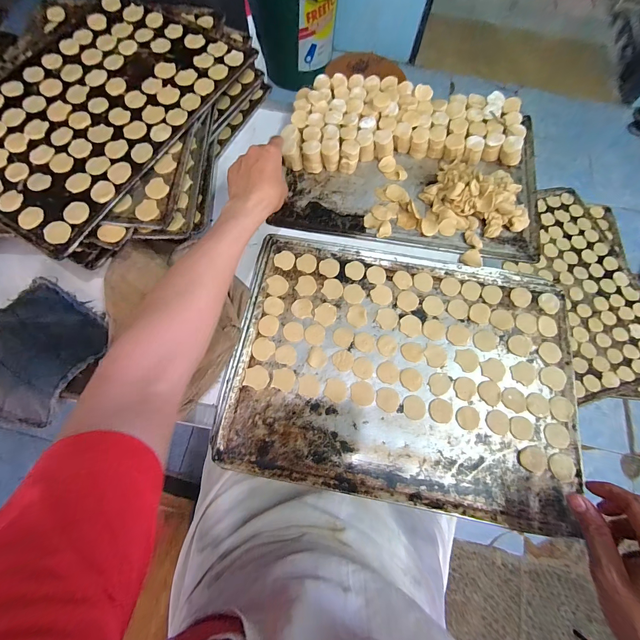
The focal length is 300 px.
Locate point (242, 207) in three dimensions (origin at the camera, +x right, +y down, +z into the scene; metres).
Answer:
(-0.095, -0.137, 0.366)

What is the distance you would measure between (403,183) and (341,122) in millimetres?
152

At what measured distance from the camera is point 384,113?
0.53 metres

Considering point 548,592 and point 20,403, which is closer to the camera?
point 20,403

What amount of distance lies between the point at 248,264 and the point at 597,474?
5.003ft

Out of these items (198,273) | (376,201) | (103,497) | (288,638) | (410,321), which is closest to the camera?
(103,497)

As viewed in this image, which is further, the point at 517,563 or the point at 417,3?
the point at 417,3

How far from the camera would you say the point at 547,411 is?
0.40m

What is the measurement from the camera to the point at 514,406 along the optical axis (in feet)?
1.32

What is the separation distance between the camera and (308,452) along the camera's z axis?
0.38 metres

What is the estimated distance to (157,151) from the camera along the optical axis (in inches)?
17.17

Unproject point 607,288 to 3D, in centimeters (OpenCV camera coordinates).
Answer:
(62.2, -6.9, 64.6)

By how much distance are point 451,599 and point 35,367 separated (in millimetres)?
1314

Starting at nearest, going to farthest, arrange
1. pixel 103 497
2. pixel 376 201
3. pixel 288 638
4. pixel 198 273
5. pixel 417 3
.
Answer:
pixel 103 497
pixel 288 638
pixel 198 273
pixel 376 201
pixel 417 3

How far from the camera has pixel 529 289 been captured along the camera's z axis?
455mm

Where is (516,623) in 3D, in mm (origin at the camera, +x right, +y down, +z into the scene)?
(636, 986, 970)

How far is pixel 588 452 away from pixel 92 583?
1599 mm

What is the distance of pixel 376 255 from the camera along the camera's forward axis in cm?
47.7

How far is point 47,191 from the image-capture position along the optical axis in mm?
412

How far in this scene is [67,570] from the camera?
0.523 ft

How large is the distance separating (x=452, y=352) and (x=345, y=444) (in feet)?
0.65

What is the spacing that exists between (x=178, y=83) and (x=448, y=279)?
531mm

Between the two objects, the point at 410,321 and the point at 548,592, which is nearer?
the point at 410,321
